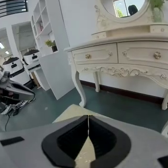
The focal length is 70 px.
Query: Taking the dressing table at x=145, y=63 as the closer one, how much farther is the stool at x=68, y=114 (inches)? Digits only.
Result: 5.3
Query: how far away is the spot at x=59, y=57 from the camera in this shot
Report lengths in inches. Digits only.
Result: 44.1
Query: How far is the stool at x=68, y=114 away from the dressing table at x=145, y=63 (inches)? Digits only.
Result: 19.4
Query: How much deeper does the spot at x=94, y=22 sit in the image than the spot at x=106, y=19 (inches)? Digits only.
Result: 4.3
Query: Compute the depth of the spot at x=82, y=97 in camera coordinates. Report lengths in inches. Digits only.
Result: 34.9
Query: which one closer to camera, the spot at x=85, y=111 or the spot at x=40, y=56?
Result: spot at x=85, y=111
Query: Let me know whether the spot at x=37, y=83 is farther from the camera than 30 inches.
Result: Yep.
Query: how far away is the spot at x=94, y=22 from the spot at x=40, y=56
Report lengths in inches. Digits only.
Result: 77.6
